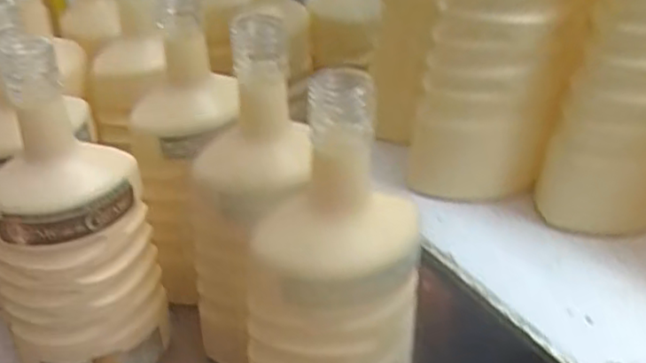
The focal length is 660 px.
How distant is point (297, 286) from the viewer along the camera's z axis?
344 mm

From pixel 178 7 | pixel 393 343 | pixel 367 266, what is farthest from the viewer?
pixel 178 7

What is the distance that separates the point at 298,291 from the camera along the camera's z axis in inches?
13.54

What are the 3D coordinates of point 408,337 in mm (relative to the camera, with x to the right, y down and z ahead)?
(48, 91, 387)

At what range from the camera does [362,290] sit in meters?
0.341

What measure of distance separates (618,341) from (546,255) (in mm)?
69

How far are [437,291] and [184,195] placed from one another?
0.611 ft

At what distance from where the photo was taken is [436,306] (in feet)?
1.426

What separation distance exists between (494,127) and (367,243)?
0.144 meters

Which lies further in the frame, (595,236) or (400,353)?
(595,236)

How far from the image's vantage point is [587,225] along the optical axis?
0.435m

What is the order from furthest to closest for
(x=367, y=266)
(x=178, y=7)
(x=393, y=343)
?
(x=178, y=7), (x=393, y=343), (x=367, y=266)

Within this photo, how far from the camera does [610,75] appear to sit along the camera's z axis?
0.393 metres

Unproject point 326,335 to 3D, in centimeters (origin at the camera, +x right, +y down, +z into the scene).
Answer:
(0.1, 8.3, 35.1)

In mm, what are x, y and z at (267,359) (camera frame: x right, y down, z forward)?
(-32, 102, 373)

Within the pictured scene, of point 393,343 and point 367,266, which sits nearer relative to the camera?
point 367,266

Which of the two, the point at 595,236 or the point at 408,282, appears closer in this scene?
the point at 408,282

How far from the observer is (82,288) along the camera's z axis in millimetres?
404

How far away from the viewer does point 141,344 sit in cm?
46.0

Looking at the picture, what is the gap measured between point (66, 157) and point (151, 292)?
4.98 inches

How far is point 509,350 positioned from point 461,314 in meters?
0.037

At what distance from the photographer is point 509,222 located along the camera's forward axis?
446mm

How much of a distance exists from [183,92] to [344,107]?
19.3 cm
